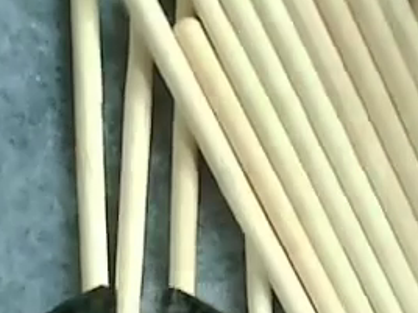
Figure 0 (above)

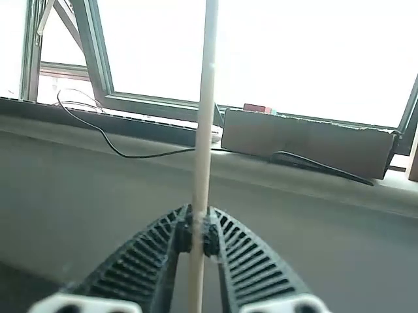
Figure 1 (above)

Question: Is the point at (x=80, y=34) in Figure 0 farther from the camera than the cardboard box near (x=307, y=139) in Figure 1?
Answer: nope

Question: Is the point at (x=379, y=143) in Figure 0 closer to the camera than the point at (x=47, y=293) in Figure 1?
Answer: yep

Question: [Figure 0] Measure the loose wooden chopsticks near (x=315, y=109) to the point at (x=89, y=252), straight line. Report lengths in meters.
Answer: 0.058 meters

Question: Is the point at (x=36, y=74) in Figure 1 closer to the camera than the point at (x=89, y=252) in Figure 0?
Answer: nope

